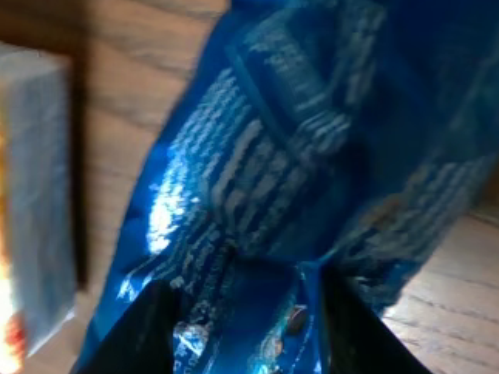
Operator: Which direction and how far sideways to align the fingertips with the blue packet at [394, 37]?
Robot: 1.0 inches right
